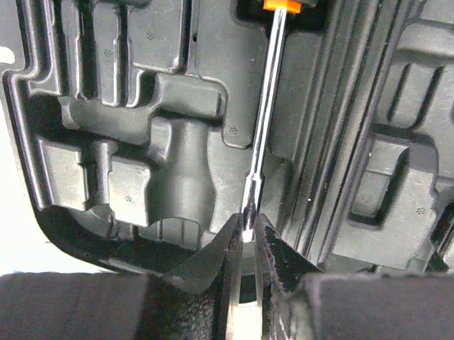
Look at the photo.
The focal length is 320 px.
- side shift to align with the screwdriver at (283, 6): 12 millimetres right
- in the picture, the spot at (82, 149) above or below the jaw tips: above
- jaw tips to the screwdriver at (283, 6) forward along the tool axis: 39 millimetres
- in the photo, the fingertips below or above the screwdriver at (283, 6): below
